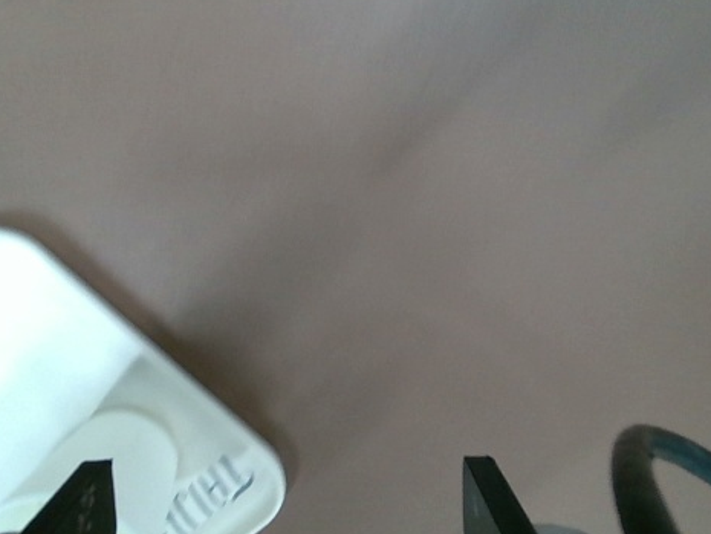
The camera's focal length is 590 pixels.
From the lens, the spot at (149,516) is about 27 cm away.
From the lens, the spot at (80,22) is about 26 cm away.
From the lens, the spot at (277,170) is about 28 cm away.
